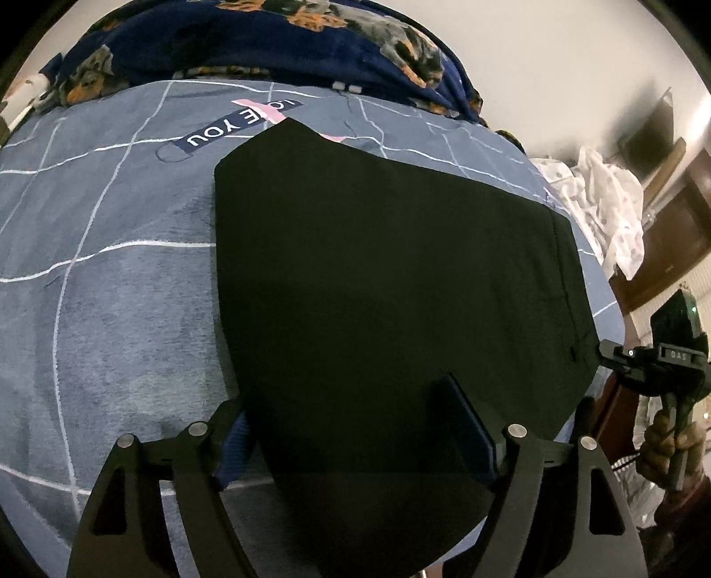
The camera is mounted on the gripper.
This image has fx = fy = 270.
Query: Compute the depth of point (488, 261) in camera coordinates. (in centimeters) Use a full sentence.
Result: The estimated depth of point (488, 261) from the camera is 17.9 cm.
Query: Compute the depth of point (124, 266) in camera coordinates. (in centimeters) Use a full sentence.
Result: The estimated depth of point (124, 266) from the camera is 11.1 cm.
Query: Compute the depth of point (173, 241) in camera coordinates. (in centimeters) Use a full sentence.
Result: The estimated depth of point (173, 241) from the camera is 13.0 cm.
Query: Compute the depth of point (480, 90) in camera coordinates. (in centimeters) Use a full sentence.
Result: The estimated depth of point (480, 90) from the camera is 52.1 cm.
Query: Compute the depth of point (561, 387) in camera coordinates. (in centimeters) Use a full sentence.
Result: The estimated depth of point (561, 387) from the camera is 16.1 cm.
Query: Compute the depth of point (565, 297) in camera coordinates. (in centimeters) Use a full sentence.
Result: The estimated depth of point (565, 297) from the camera is 20.2 cm.
